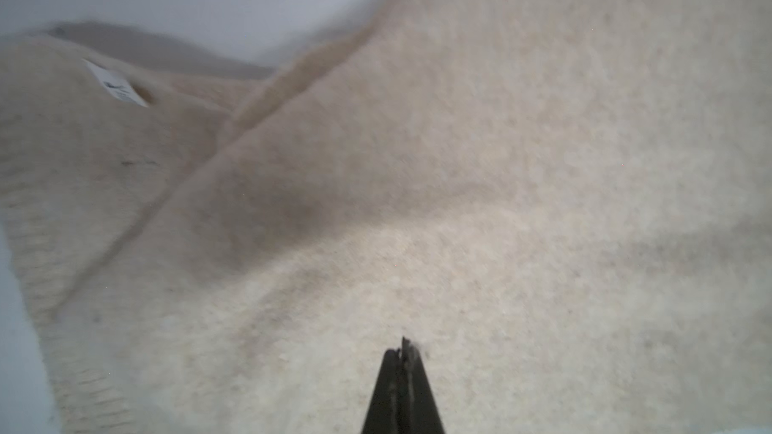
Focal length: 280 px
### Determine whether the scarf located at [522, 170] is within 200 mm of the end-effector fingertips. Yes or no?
yes

